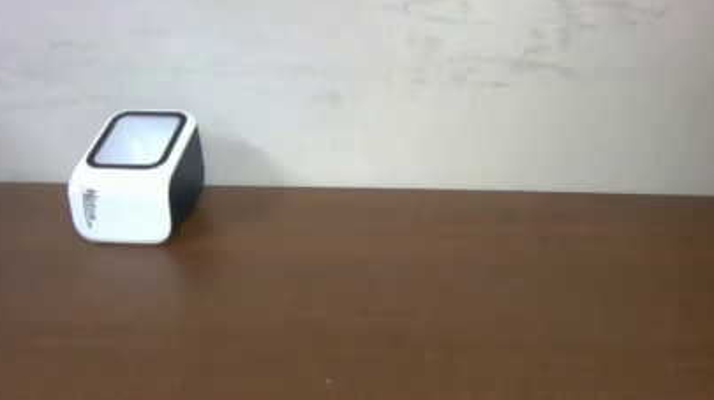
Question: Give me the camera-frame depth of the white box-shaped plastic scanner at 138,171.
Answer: 493 millimeters

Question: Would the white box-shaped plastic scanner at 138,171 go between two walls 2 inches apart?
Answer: no

